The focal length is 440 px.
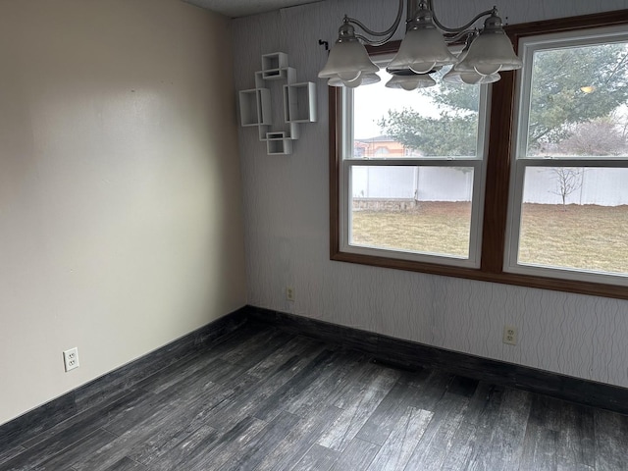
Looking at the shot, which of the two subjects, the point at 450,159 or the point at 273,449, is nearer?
the point at 273,449

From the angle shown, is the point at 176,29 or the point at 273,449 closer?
the point at 273,449

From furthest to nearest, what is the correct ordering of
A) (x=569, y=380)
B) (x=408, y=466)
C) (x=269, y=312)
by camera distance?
(x=269, y=312) > (x=569, y=380) > (x=408, y=466)

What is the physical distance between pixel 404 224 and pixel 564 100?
114cm

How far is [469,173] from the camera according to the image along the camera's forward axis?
2.65 meters

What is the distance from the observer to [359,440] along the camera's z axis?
87.7 inches

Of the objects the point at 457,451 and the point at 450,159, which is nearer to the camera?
the point at 457,451

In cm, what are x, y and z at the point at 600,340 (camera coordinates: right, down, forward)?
(157, 57, 242)

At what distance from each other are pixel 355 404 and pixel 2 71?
2.46m

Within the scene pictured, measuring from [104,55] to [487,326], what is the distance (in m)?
2.74

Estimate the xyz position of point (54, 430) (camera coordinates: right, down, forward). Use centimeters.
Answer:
(-137, 102, 232)

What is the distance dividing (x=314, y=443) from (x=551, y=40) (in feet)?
7.88

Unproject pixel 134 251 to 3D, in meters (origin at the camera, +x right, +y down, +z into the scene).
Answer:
(-1.11, 0.10, 2.73)

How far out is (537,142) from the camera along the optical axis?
244 centimetres

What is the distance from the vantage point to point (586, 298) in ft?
7.92

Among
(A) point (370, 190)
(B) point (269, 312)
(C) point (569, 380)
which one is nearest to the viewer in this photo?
(C) point (569, 380)

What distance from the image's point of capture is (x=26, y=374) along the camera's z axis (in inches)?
88.0

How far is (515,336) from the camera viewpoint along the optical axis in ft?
8.64

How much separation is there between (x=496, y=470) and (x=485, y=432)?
0.27 m

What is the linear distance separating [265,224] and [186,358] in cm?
115

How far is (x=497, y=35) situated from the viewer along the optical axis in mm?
1193

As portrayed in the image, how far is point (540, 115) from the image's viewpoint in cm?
240

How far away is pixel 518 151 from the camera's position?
2.47 metres
